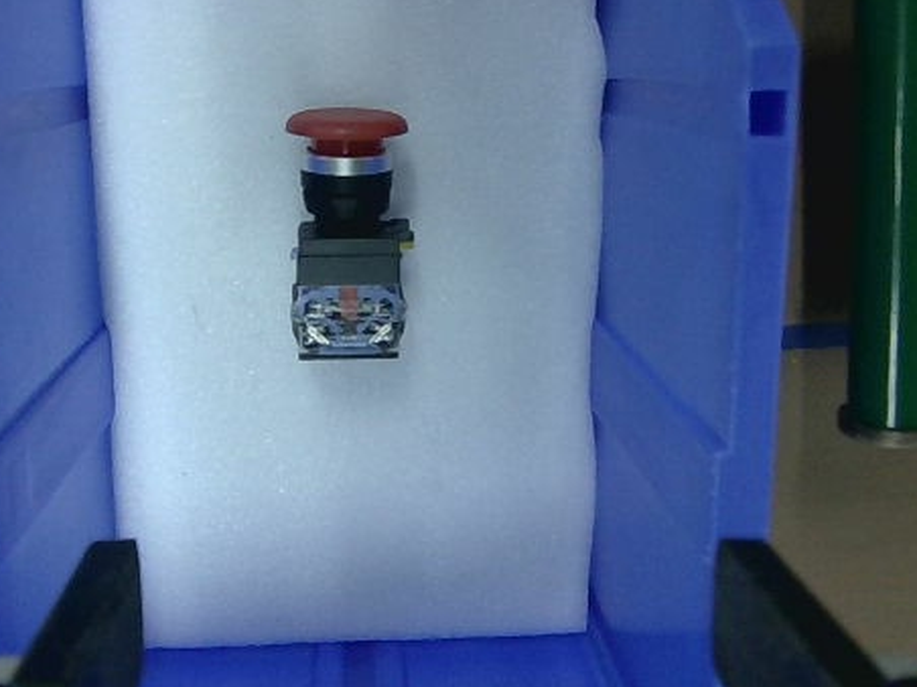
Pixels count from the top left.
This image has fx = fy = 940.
The distance separating the red button at (337, 130) from the fingertips is 5.9 inches.
